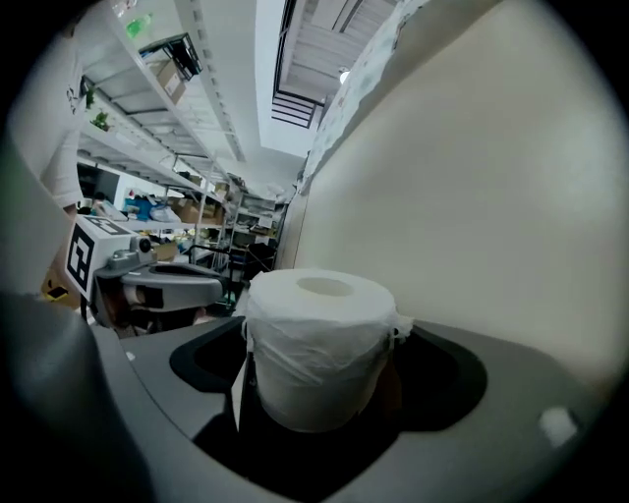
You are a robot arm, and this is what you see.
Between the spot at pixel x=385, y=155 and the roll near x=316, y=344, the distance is 20 cm.
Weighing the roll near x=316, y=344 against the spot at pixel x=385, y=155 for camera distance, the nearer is the roll near x=316, y=344.
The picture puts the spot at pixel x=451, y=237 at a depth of 8 cm.
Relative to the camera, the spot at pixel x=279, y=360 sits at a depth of 7 cm.
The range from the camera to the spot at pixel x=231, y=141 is 244 cm.
